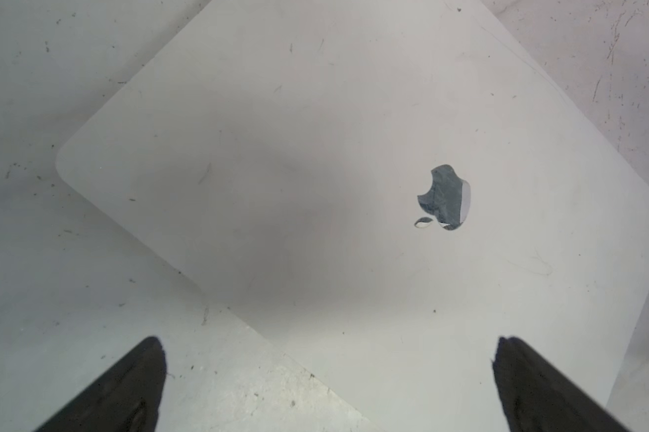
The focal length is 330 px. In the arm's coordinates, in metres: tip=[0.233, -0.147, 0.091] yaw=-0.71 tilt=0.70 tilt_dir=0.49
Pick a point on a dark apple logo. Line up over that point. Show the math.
Dark apple logo: pixel (444, 202)
Where the gripper would land: (296, 309)
Error right in the image ≈ 0.079 m
Error up in the image ≈ 0.048 m
Image right, in the arm's axes = (cos(yaw), sin(yaw)) = (cos(-0.71), sin(-0.71)) = (0.758, -0.652)
Image up, in the arm's axes = (-sin(yaw), cos(yaw)) = (0.652, 0.758)
Move = error right × image right + error up × image up = 0.079 × (0.758, -0.652) + 0.048 × (0.652, 0.758) = (0.091, -0.015) m
Goal = tip + move = (0.233, -0.147) + (0.091, -0.015) = (0.324, -0.162) m
Length of the move = √(0.091² + (-0.015)²) = 0.092 m
Lined up already (within 0.02 m)? 0.092 ≥ 0.02, so no
